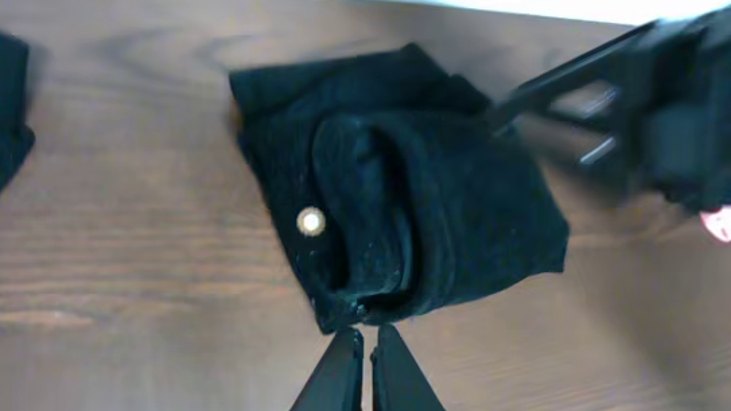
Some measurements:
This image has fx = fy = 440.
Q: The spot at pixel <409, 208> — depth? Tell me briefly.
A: Around 35.4 centimetres.
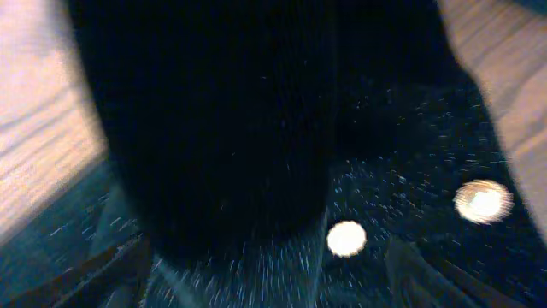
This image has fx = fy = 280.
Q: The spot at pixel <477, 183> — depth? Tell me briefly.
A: Around 16.4 centimetres.
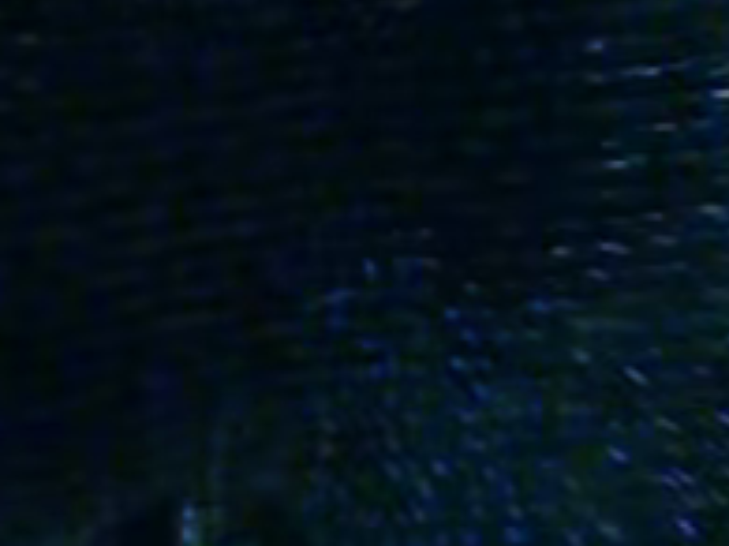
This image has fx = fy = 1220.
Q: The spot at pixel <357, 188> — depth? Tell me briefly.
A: Around 13.6 centimetres.
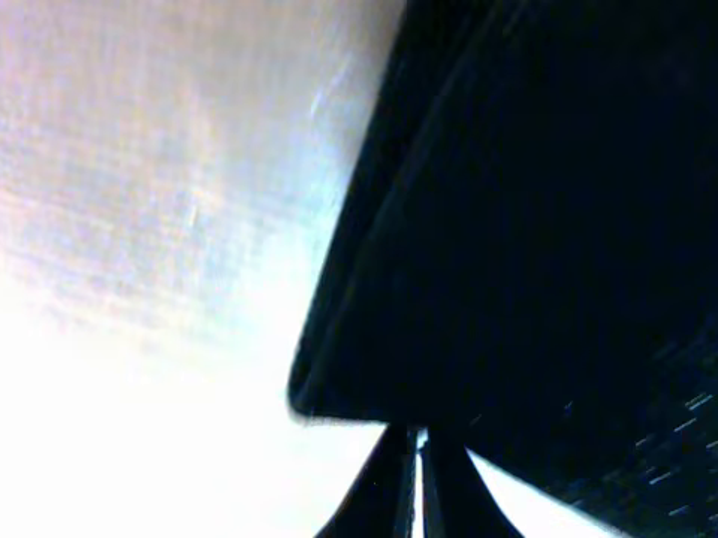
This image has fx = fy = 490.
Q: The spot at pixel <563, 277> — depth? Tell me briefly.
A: Around 7.4 centimetres.
